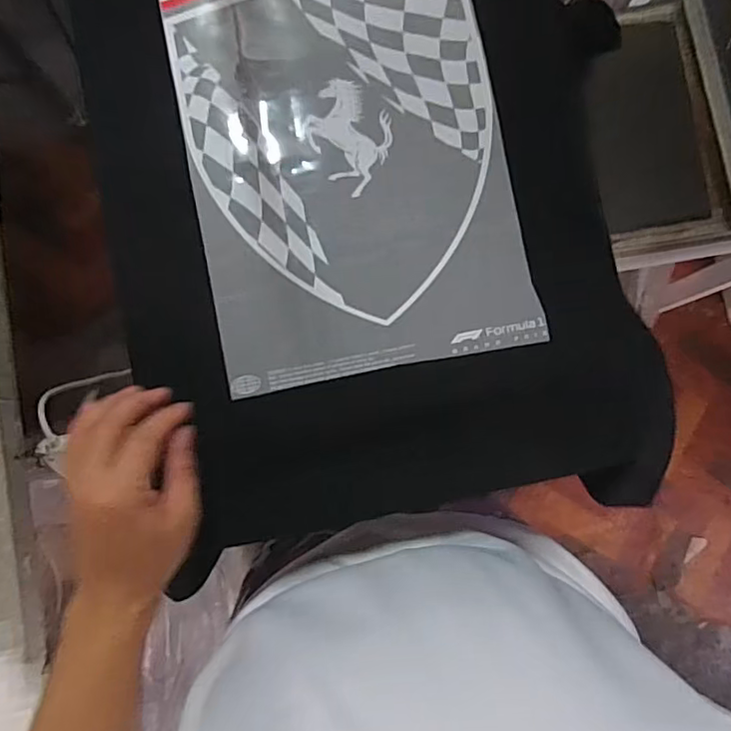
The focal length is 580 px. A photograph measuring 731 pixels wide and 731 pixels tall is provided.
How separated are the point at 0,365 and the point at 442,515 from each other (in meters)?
0.469

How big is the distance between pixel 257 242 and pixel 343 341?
0.348 feet

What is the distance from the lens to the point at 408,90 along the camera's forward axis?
48.9 cm

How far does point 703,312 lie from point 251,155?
133.3 cm

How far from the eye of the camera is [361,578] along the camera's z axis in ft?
1.306

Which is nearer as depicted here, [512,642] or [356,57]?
[512,642]

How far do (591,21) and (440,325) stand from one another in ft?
1.175

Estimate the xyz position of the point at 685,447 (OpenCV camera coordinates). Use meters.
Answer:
(0.786, 0.201, 1.359)

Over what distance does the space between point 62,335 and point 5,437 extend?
2.238 feet

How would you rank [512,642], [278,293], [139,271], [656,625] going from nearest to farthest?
[512,642], [278,293], [139,271], [656,625]

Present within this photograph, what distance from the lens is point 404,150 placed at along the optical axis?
1.584 feet

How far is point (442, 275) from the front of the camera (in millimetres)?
470

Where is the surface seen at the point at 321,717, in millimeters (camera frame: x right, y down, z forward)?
(-19, 153, 250)

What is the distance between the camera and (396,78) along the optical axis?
1.609 feet

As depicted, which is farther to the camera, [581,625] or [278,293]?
[278,293]

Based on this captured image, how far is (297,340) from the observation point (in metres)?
0.467

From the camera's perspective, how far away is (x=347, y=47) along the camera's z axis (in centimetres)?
49.1

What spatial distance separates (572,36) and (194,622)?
2.643 ft

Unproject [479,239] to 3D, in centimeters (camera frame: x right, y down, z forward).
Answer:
(9.6, -10.4, 47.2)

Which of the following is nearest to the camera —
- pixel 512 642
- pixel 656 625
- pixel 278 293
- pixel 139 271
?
pixel 512 642

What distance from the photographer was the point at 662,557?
1.356 metres

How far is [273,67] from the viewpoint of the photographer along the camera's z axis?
49.0 centimetres

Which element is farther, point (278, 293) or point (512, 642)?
point (278, 293)
